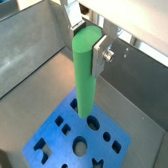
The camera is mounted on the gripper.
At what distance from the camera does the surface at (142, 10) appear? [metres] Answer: 0.06 m
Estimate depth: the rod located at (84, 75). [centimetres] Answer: 13 cm
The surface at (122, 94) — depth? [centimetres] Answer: 43 cm
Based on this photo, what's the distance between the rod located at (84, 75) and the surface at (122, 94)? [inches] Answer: 13 in
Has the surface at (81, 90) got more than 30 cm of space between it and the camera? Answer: no
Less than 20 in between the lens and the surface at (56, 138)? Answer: yes
